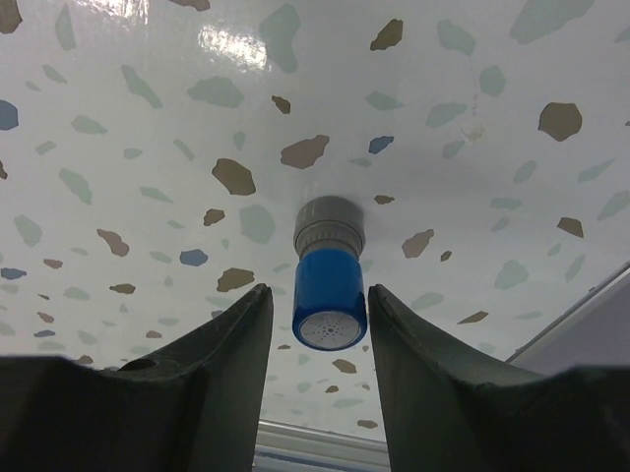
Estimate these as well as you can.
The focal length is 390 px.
**Give the depth of the blue-capped marker at pixel <330, 285> relative to the camera.**
approx. 13.4 cm

**Nearer to camera: the point at <124, 162>, or the point at <165, 235>?**
the point at <124, 162>

**Can you tell how far the point at <312, 144> is from the camera?**
approx. 16.1 cm

**From this vantage point, how far off is the point at <565, 366>?**
approx. 3.4 cm

**How much more remote from the camera is the point at <316, 443> than the point at <136, 43>?**
approx. 21.6 cm

**How far off is the point at <235, 347> from whoever took this picture?**
approx. 8.8 cm

**How far is the blue-capped marker at pixel <330, 285> from the point at <165, 235>?**
approx. 10.5 cm

